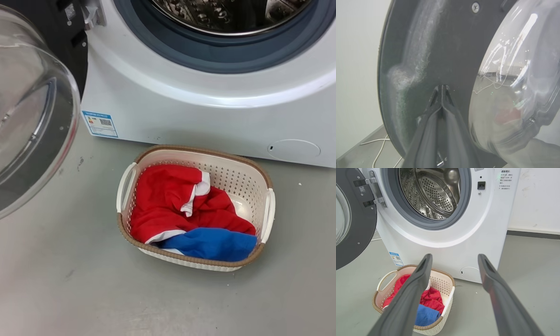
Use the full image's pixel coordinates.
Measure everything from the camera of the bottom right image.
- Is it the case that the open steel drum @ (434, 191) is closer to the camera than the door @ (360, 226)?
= No
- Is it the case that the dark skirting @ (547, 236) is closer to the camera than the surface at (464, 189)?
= No
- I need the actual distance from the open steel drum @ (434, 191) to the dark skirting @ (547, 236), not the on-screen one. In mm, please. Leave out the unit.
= 933
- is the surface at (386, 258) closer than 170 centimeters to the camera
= Yes
